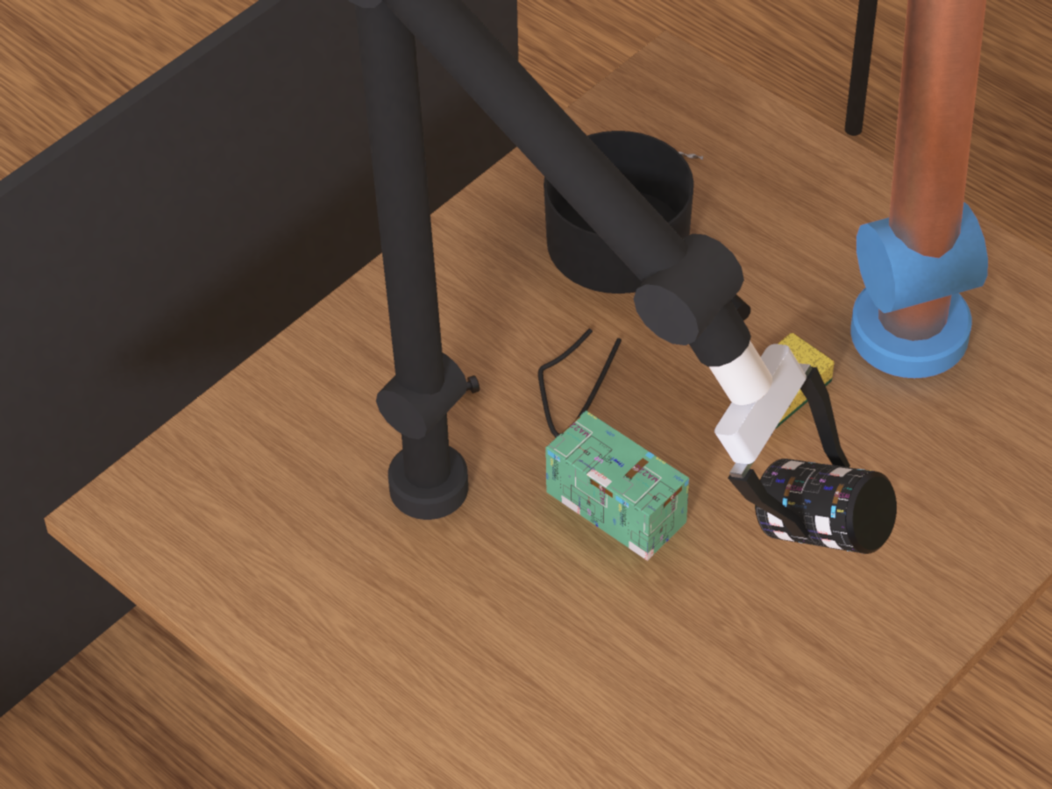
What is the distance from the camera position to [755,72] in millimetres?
4094

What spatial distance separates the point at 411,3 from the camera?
83.23 inches

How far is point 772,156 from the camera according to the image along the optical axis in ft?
9.895

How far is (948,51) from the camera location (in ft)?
8.143

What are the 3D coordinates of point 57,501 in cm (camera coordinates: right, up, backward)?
(-58.7, -13.3, -316.8)

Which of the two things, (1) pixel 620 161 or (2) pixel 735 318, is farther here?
(1) pixel 620 161

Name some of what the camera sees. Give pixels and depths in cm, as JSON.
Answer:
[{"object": "box", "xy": [616, 485], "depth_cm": 260.6}]

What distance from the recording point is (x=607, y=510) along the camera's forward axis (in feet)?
8.640

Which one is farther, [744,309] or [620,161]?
[620,161]

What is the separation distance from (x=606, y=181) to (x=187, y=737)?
1454mm

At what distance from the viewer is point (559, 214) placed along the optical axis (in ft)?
9.284

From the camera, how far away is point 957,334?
2787mm

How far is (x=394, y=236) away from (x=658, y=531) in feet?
1.526

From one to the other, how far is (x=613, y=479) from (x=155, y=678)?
99.8 cm

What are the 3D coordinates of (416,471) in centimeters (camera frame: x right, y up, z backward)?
(-11.4, -8.0, -264.1)

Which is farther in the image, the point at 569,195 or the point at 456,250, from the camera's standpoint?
the point at 456,250

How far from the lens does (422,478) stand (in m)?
2.649

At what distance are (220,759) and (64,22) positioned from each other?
1.469 m
